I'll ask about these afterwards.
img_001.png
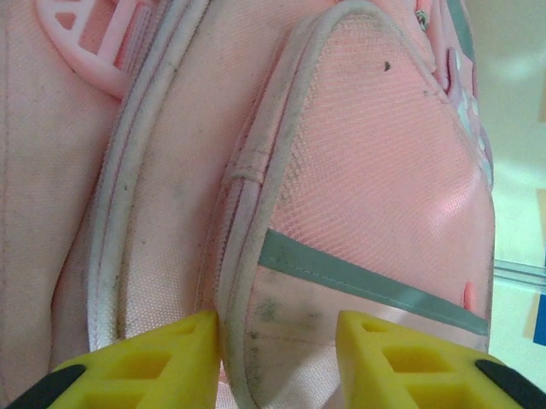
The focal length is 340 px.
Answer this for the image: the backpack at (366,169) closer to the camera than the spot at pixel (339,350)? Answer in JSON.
{"answer": false}
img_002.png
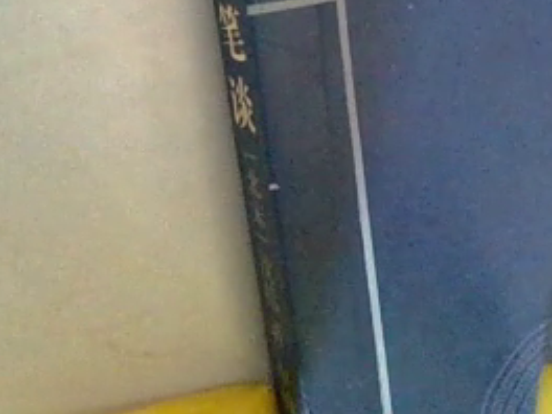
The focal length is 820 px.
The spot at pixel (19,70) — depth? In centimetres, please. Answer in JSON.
{"answer_cm": 7.6}
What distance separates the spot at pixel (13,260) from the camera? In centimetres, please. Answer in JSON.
{"answer_cm": 8.1}
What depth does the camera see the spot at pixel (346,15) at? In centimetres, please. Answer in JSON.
{"answer_cm": 7.7}
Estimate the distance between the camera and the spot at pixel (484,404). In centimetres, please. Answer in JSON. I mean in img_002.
{"answer_cm": 9.4}
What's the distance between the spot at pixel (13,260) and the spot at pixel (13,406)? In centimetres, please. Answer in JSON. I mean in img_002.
{"answer_cm": 1.5}
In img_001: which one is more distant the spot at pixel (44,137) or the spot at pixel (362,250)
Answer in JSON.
{"answer": "spot at pixel (362,250)"}
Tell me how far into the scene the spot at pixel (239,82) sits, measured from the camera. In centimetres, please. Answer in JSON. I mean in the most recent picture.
{"answer_cm": 8.0}
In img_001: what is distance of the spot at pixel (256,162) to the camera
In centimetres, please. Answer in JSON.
{"answer_cm": 9.2}
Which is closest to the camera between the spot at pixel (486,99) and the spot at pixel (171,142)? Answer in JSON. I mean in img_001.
{"answer": "spot at pixel (171,142)"}
